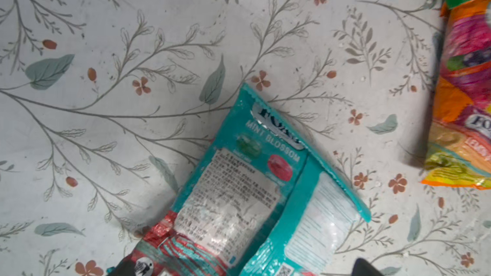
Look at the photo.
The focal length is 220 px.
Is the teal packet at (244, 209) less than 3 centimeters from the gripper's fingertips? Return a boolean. False
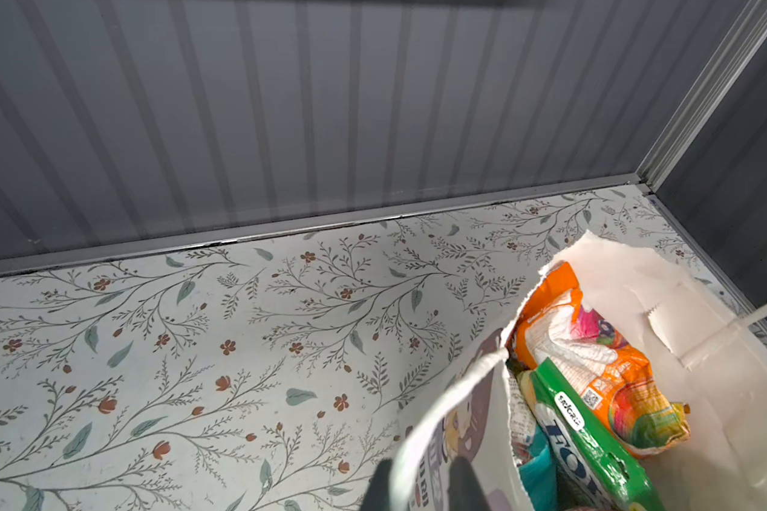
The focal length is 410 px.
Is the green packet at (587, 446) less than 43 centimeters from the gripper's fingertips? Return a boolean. True
